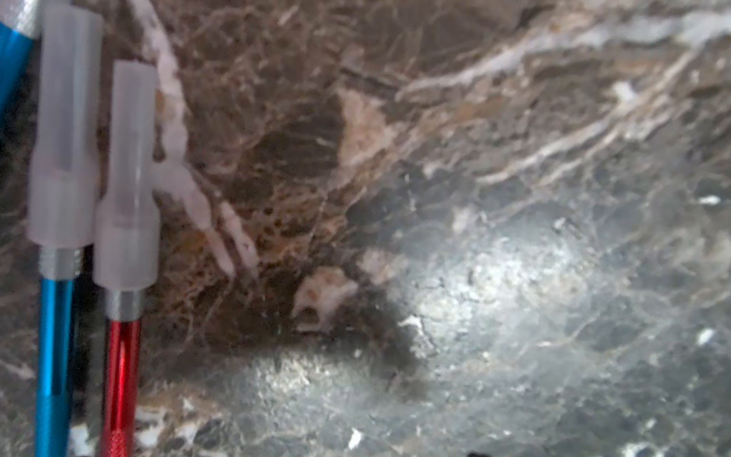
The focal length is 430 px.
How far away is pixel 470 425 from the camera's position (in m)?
0.121

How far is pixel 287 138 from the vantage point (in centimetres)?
8.9

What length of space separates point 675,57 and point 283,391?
0.356 feet

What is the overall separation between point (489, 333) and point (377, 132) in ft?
0.179

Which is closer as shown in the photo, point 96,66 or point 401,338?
point 96,66

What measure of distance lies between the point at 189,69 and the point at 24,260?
5.3 centimetres

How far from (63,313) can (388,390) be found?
0.078m

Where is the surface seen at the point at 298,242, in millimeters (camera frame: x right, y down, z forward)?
(-16, 3, 96)

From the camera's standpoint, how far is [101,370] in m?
0.094

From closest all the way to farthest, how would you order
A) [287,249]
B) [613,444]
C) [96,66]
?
[96,66], [287,249], [613,444]

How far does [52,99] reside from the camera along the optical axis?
66 mm

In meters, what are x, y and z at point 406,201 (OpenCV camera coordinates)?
(0.008, -0.005, 0.099)

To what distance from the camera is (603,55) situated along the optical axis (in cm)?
10.0

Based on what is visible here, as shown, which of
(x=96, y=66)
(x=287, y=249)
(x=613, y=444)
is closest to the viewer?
(x=96, y=66)

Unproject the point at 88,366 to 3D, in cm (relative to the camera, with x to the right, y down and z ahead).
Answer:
(-6.6, 3.1, 9.3)

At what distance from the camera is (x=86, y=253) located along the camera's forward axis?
85mm

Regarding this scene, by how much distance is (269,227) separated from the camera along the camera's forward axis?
0.094m

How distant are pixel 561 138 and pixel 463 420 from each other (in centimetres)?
6.9

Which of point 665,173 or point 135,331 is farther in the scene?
point 665,173

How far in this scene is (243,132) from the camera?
87 mm

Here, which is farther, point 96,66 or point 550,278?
point 550,278

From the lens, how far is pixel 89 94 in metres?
0.070

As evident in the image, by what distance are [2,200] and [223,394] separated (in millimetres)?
65
